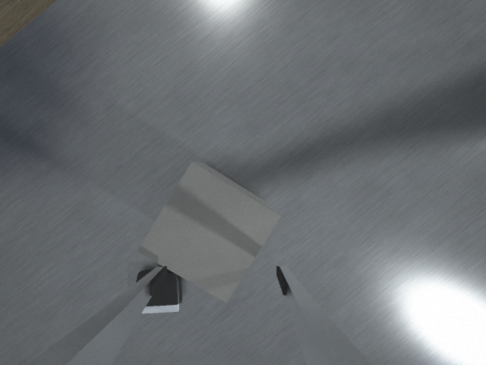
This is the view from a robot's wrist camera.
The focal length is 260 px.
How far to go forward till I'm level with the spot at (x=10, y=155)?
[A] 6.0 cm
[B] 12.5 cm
[A] 6.0 cm
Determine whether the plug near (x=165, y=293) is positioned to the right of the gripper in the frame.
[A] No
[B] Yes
[A] No
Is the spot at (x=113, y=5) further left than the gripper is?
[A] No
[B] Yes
[B] Yes
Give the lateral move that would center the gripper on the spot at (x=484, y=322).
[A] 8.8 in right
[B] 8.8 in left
[A] 8.8 in right
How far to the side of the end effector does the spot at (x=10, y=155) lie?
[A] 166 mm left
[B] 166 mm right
[A] 166 mm left
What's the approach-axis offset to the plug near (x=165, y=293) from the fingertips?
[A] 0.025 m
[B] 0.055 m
[B] 0.055 m
